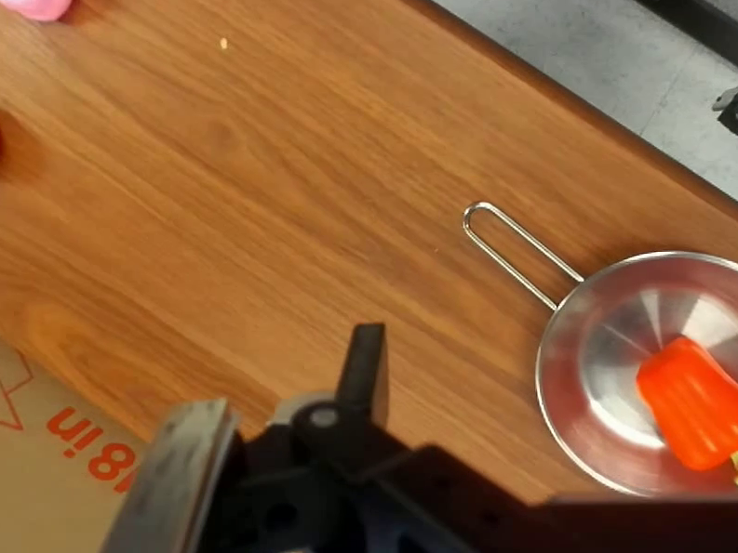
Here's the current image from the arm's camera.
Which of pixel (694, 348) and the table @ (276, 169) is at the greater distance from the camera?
The table @ (276, 169).
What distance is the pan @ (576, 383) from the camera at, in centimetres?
Approximately 37.3 centimetres.
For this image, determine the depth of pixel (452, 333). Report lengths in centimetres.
Approximately 39.9 centimetres.
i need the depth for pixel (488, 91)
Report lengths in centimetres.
Approximately 34.9 centimetres.
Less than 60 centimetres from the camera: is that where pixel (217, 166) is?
Yes.
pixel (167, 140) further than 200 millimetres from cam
Yes.
